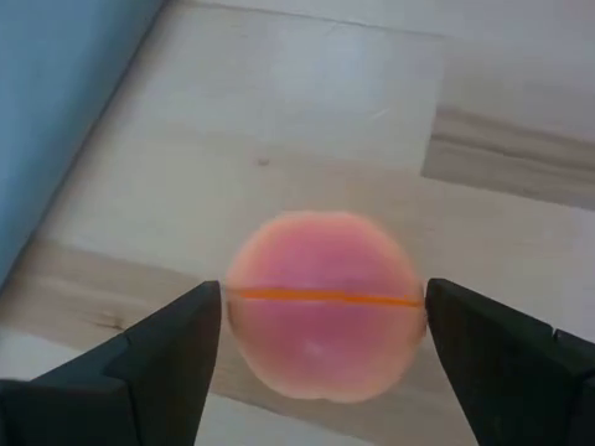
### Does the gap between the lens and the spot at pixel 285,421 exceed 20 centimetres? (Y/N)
N

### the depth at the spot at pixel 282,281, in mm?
approx. 99 millimetres

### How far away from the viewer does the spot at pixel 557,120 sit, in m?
approx. 0.124 metres

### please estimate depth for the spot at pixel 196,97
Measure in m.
approx. 0.140 metres

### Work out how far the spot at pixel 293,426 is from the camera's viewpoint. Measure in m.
approx. 0.141 metres

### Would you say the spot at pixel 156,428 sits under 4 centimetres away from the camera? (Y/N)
N

